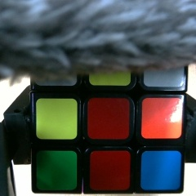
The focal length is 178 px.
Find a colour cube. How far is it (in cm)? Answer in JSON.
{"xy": [109, 135], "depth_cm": 7.4}
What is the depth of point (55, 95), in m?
0.07
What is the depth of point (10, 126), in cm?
7.5
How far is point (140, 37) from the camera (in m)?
0.06
